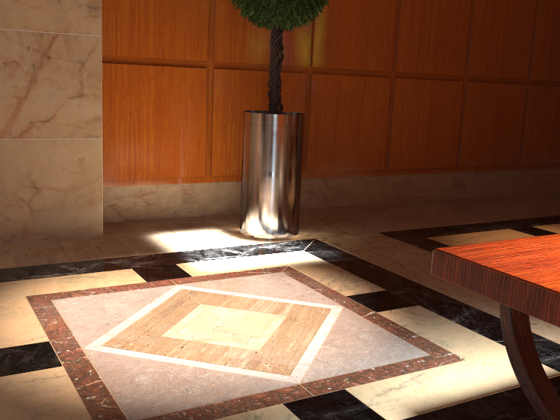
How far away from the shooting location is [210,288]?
126 inches

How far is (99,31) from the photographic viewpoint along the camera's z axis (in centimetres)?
388

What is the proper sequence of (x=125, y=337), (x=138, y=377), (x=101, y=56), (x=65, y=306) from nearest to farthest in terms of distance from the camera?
(x=138, y=377) → (x=125, y=337) → (x=65, y=306) → (x=101, y=56)

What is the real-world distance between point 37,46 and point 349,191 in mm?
2666

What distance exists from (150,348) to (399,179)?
3.58 m

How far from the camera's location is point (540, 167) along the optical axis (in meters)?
6.47

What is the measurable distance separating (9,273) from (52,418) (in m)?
1.53

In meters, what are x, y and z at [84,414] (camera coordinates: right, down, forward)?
(-0.58, 0.61, 2.00)

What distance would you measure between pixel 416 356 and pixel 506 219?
2956 mm

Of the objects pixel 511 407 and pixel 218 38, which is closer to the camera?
pixel 511 407

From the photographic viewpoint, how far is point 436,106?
18.5ft

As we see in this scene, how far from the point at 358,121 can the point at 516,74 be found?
1804mm

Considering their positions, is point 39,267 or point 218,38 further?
point 218,38

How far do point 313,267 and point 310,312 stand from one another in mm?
714

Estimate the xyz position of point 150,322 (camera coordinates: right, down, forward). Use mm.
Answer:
(-529, 461, 2744)

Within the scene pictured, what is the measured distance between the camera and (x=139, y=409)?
2.04m

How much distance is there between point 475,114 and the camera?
5884mm

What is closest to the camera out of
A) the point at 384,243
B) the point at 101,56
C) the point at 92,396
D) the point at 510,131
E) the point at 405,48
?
the point at 92,396

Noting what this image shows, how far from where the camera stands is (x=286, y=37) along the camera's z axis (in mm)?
4828

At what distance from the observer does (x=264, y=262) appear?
3.69m

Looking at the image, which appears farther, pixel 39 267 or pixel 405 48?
pixel 405 48

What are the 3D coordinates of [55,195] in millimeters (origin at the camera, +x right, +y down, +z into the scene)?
(-1318, -84, 3936)

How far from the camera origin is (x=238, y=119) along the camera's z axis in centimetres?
477
